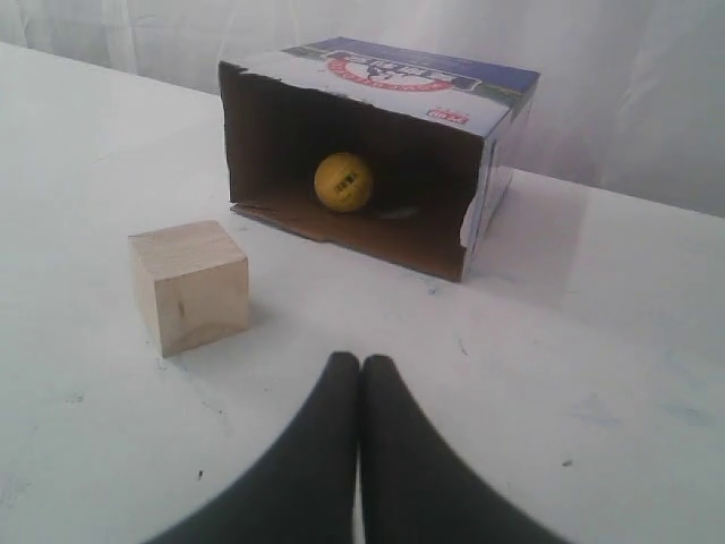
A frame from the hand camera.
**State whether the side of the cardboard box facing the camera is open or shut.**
The side of the cardboard box facing the camera is open.

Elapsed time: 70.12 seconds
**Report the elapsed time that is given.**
The elapsed time is 70.12 seconds.

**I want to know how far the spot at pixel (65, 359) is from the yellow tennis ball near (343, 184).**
I'd say 0.270 m.

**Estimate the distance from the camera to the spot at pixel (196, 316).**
Depth: 0.368 m.

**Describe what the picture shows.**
A light wooden cube sits on a white surface in front of a cardboard box lying on its side with a yellow ball inside, and dark gripper fingers reach in from the bottom edge.

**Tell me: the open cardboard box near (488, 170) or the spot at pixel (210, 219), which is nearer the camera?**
I'd say the open cardboard box near (488, 170).

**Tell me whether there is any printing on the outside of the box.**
Yes, there is.

